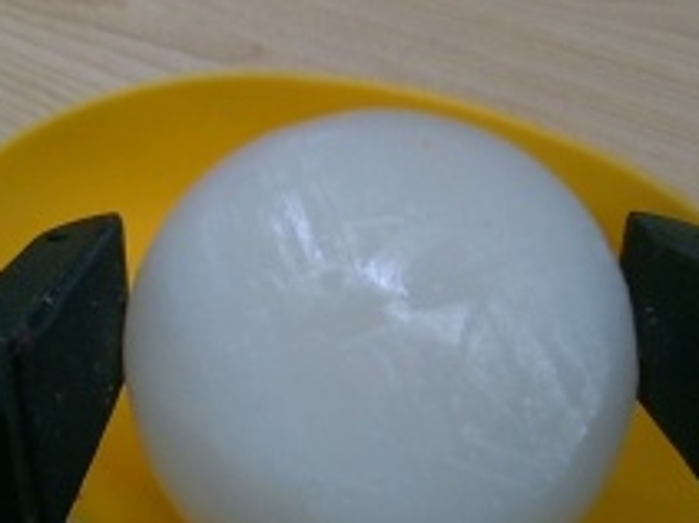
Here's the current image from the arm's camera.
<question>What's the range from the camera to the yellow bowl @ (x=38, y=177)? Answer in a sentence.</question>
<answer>The camera's distance to the yellow bowl @ (x=38, y=177) comes out to 4.5 in.</answer>
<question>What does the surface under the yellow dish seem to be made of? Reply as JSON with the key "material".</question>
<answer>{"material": "wood"}</answer>
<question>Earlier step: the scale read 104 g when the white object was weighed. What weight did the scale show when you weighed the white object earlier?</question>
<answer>The scale showed 104 g.</answer>
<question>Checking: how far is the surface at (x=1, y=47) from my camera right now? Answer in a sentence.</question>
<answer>The distance between the lens and the surface at (x=1, y=47) is 7.5 in.</answer>
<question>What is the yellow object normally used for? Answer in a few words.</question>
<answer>Holding or serving food</answer>
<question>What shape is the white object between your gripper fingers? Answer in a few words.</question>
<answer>Round, like a ball</answer>
